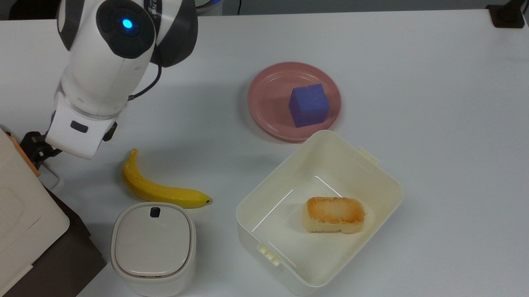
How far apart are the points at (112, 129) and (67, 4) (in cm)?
23.9
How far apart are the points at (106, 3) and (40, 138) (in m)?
0.253
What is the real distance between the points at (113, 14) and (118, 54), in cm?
4.5
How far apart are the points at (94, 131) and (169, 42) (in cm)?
15.4
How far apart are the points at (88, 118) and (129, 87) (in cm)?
8.2
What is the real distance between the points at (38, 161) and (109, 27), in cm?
30.1
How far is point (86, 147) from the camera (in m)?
0.603
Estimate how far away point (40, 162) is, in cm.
72.3
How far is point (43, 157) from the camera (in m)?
0.715
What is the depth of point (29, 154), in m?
0.686
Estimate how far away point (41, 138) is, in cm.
67.8
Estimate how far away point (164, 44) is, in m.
0.616
